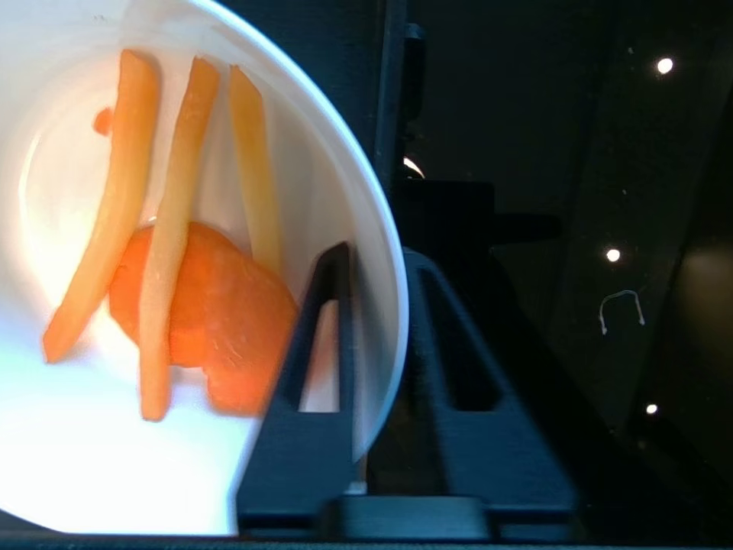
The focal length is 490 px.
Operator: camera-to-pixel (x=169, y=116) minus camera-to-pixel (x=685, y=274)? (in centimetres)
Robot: -2.8 cm.
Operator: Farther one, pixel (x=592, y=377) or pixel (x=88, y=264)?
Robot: Pixel (x=592, y=377).
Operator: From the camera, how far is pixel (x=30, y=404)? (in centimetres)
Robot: 12.6 cm.
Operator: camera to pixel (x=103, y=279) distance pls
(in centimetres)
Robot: 13.8 cm.
